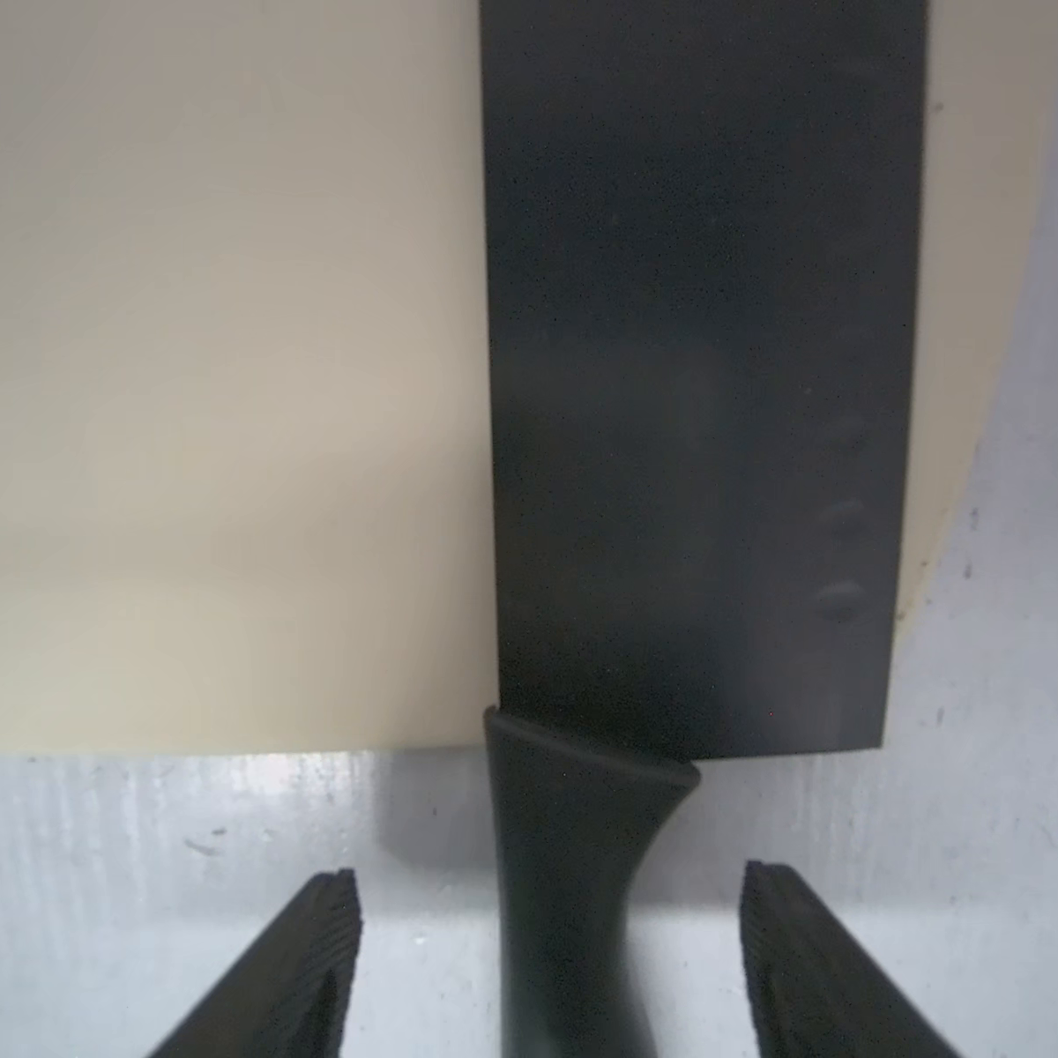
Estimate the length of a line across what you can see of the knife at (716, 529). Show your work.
True size ≈ 6.5 cm
Edge pixels: (495, 529), (899, 529)
Apparent size = 899 - 495 = 404 px
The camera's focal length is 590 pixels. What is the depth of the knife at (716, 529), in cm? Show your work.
Distance = focal length × true size / apparent size = 590 × 6.5 / 404 = 9.5 cm
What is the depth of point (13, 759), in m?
0.10
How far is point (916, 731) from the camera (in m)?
0.10
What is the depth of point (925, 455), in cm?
9.6
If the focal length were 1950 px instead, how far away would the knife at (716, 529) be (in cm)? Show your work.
Distance = focal length × true size / apparent size = 1950 × 6.5 / 404 = 31.4 cm
